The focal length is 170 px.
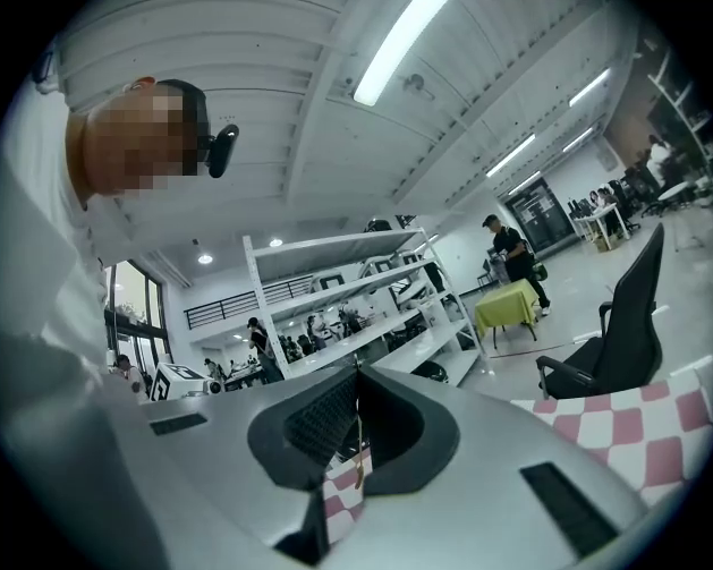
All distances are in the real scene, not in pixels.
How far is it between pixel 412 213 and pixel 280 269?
281.9cm

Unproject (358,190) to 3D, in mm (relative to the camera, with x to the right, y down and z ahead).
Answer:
(33, -1473, 2491)

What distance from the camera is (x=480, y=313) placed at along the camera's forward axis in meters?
1.93

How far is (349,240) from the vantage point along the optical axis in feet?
5.06

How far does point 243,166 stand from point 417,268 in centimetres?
216.8

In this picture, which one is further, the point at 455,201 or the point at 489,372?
the point at 455,201

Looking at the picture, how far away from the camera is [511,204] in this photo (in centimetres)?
402.6

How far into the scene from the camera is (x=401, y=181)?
2.64 m

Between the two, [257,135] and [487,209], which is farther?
[487,209]

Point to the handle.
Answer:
(359, 449)

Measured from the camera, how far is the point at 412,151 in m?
2.01

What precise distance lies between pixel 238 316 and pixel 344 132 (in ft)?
23.69

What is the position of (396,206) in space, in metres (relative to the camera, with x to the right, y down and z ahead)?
(0.735, -1.454, 2.985)

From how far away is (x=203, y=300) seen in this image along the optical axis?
5.60 metres

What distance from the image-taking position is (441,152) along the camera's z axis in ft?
6.47

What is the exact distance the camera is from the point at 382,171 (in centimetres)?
225.5

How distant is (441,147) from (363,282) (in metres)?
2.36

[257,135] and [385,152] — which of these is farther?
[385,152]
